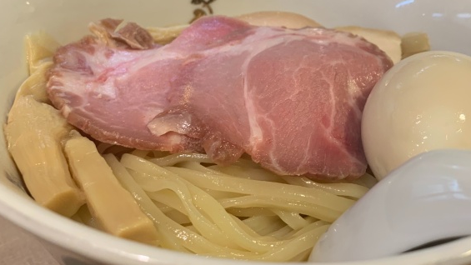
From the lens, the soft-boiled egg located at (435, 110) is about 26.2 cm away.
